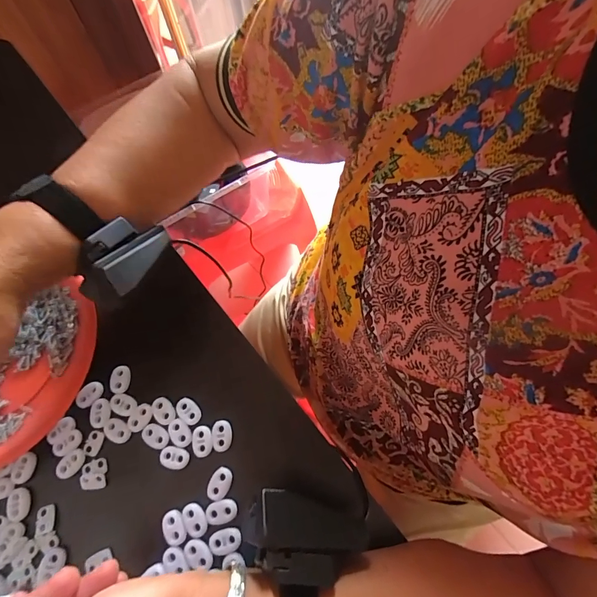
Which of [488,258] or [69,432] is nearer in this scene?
[488,258]

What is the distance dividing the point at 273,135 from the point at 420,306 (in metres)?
0.16

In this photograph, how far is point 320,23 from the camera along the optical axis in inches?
8.14

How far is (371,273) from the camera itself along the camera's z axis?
0.24 metres

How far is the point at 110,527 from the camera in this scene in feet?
0.91

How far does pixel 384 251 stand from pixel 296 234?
0.55 metres

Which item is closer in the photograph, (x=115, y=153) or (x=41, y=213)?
(x=41, y=213)

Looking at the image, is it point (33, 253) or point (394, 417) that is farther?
point (394, 417)

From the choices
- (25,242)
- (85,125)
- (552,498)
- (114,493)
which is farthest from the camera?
(85,125)

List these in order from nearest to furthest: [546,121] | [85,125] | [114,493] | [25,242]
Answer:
[546,121] < [25,242] < [114,493] < [85,125]

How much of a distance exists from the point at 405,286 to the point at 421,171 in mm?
67

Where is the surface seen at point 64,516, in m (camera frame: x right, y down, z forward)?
(-0.178, 0.166, 0.281)

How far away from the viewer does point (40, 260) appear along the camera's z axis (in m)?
0.22

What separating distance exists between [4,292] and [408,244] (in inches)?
8.99

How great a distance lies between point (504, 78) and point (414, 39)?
0.147 feet

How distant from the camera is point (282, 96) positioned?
0.24m

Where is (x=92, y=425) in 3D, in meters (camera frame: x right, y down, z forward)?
(-0.166, 0.103, 0.299)

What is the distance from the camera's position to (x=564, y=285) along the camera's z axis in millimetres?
176

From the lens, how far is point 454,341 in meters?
0.21

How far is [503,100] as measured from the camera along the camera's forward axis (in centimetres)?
16.6

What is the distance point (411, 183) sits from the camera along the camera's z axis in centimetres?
20.8

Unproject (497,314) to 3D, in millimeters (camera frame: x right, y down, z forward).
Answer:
(106, 9, 197)

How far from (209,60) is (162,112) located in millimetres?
58
